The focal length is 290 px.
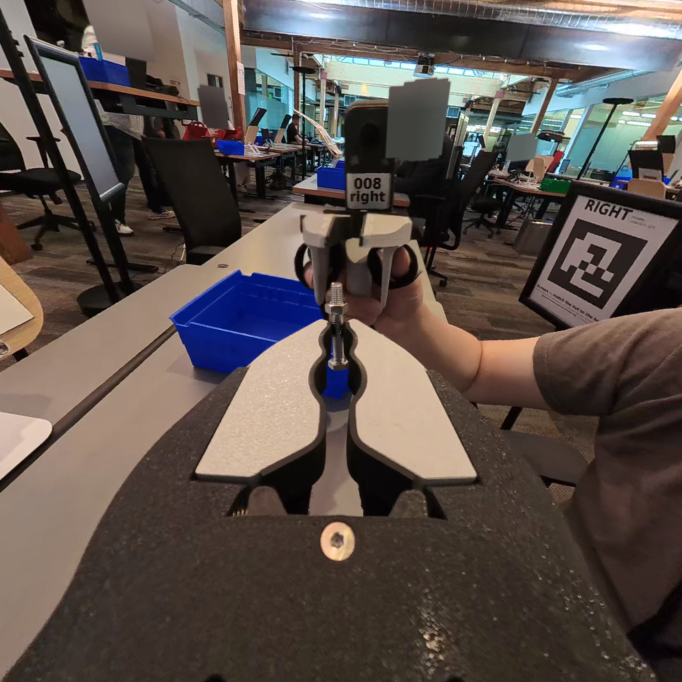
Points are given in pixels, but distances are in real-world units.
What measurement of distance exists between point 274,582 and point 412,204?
224.0 cm

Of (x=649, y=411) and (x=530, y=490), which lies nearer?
(x=530, y=490)

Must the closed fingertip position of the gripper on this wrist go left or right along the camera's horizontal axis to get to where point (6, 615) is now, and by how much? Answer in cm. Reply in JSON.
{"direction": "left", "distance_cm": 27.5}

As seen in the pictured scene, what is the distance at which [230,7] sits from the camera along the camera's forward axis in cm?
448.5

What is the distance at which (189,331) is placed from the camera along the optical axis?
0.435m

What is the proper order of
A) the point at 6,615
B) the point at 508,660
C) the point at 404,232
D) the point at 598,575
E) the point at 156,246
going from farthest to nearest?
the point at 156,246
the point at 598,575
the point at 6,615
the point at 404,232
the point at 508,660

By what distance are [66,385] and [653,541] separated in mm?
736

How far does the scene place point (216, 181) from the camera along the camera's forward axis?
1.453 metres

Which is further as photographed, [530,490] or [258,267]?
[258,267]

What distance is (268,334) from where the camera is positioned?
592 mm

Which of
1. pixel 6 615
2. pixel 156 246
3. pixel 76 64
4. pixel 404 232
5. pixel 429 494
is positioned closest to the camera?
pixel 429 494

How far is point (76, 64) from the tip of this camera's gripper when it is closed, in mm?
1136

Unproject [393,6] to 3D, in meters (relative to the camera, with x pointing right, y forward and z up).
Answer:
(0.743, 4.088, 4.772)

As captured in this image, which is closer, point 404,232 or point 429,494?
point 429,494

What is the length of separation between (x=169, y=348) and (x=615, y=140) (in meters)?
7.577

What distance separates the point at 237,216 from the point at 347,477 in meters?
1.629

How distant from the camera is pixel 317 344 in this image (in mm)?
108

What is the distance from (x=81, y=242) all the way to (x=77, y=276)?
0.860 metres

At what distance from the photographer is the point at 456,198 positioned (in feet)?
6.543

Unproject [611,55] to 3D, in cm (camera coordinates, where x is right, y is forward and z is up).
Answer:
(405.6, 429.1, 428.0)

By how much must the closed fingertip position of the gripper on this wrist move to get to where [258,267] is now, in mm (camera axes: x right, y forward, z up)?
(-275, 807, 237)

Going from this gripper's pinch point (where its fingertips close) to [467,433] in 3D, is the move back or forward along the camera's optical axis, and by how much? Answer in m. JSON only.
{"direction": "back", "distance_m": 0.070}

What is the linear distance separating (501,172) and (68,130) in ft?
17.997

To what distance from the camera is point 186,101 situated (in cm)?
225.0

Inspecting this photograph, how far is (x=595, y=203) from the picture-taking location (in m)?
0.609

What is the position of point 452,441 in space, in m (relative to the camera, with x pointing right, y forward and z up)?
(0.028, 0.072, -0.025)

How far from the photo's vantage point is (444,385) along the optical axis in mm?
90
